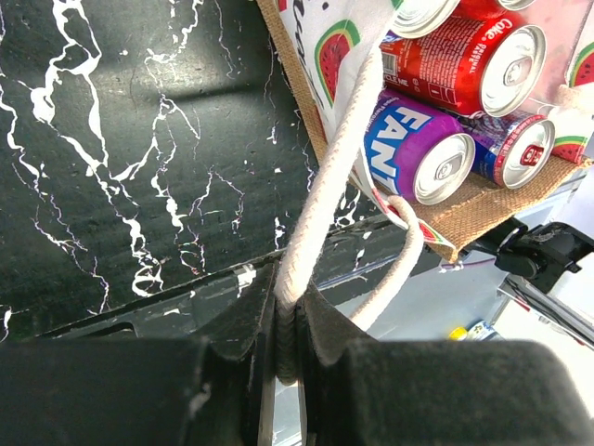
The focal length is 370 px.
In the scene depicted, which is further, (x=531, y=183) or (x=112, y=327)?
(x=112, y=327)

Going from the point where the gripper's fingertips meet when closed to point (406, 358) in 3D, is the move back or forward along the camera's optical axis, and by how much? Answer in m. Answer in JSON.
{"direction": "back", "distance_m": 0.116}

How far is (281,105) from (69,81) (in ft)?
0.48

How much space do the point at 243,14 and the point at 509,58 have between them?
0.17m

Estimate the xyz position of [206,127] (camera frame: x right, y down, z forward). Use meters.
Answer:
(-0.063, -0.073, 0.271)

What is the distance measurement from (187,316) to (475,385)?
0.38 meters

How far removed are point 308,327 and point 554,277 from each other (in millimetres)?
491

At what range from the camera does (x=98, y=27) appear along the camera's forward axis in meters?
0.20

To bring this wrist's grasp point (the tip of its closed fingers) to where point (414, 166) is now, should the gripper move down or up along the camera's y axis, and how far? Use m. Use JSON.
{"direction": "up", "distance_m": 0.057}

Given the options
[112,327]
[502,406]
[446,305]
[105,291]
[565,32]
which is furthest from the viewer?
[446,305]

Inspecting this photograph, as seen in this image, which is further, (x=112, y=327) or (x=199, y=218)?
(x=112, y=327)

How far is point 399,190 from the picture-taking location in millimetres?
252

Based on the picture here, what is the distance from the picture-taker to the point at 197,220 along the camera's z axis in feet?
1.03

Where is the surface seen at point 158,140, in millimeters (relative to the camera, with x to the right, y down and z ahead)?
(-95, -60, 259)

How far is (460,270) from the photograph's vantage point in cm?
66.3

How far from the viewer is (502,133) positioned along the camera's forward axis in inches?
9.56

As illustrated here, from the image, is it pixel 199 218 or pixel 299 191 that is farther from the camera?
pixel 299 191

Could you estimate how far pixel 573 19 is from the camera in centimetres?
22.4

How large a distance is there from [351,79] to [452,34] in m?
0.13

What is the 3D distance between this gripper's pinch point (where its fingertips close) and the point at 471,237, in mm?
155

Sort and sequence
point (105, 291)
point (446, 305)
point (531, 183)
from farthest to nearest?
point (446, 305), point (105, 291), point (531, 183)

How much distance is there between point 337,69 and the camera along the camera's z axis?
0.492 ft

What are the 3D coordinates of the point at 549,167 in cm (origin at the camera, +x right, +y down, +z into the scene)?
(19.0, -4.2, 26.3)

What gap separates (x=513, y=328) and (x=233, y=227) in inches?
35.26

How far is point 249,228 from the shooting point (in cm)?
35.0

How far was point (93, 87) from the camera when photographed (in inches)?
8.70

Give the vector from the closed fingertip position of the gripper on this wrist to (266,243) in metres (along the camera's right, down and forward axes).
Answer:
(-0.022, 0.000, 0.224)
